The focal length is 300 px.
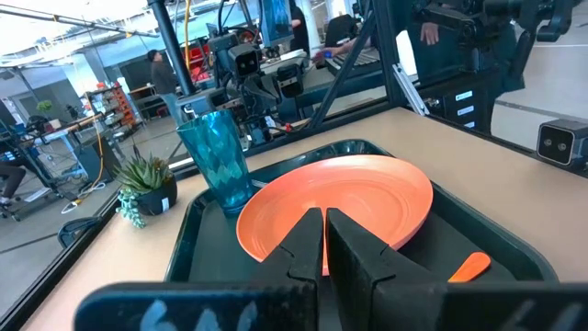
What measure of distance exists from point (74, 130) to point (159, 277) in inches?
193.09

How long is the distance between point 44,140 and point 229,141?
4.929 m

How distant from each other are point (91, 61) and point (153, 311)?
19.956 ft

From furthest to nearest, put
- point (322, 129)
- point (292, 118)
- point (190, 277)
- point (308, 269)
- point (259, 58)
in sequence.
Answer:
point (292, 118) > point (322, 129) > point (259, 58) > point (190, 277) > point (308, 269)

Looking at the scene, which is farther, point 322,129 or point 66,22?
point 66,22

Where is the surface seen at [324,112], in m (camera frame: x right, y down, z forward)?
(0.080, -0.160, 0.851)

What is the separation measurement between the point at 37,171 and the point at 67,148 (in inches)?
18.44

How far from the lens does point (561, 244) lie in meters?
0.287

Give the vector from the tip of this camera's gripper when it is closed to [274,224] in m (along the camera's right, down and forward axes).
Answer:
(-0.043, 0.063, 0.328)

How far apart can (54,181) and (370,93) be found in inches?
191.89

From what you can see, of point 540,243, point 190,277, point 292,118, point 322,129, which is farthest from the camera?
point 292,118

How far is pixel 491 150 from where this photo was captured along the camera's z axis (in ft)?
1.580

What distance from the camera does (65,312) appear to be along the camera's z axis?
419 mm

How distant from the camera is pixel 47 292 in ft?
1.552

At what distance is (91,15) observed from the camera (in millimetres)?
4594

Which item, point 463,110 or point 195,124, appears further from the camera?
point 463,110

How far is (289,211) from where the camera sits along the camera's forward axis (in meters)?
0.464

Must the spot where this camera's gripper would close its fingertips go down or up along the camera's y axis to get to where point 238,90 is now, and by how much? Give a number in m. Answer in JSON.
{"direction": "up", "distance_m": 0.164}

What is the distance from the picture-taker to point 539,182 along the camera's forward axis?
375 mm

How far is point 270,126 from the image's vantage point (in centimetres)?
86.2

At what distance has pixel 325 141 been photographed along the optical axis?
0.758 metres

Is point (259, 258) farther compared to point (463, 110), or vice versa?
point (463, 110)

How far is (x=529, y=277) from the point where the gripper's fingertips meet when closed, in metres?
0.248

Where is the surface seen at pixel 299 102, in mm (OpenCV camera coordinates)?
(9, -267, 1206)

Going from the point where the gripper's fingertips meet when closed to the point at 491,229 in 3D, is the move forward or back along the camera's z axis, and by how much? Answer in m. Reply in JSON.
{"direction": "forward", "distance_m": 0.181}

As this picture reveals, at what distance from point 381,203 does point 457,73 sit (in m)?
0.711

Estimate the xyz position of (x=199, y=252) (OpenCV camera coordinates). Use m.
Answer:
(-0.149, 0.129, 0.457)
